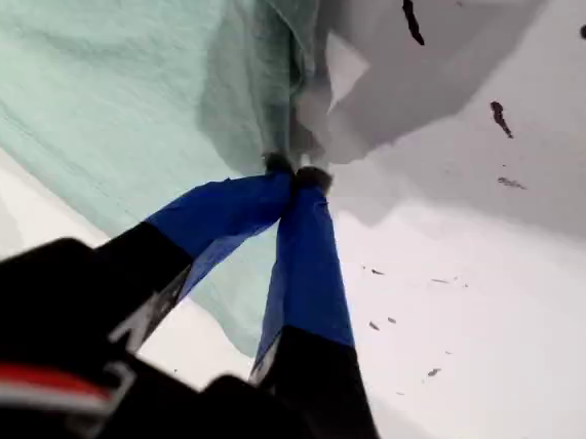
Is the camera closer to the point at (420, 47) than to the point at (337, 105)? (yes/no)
Yes.
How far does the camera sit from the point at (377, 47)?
Approx. 0.120m.
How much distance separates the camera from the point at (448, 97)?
Approx. 0.118m.
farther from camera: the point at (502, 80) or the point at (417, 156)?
The point at (417, 156).
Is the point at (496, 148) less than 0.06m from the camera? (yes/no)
No.
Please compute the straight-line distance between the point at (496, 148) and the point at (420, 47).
Approx. 0.029m.
